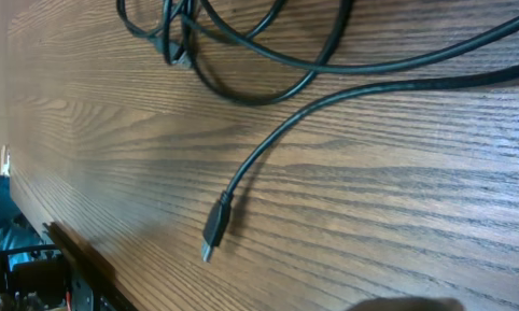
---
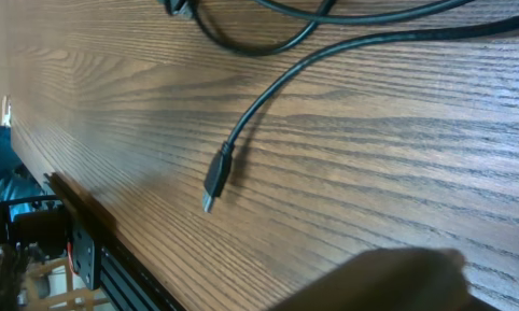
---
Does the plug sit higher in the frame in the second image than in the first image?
yes

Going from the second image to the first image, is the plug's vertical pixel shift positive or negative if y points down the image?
positive

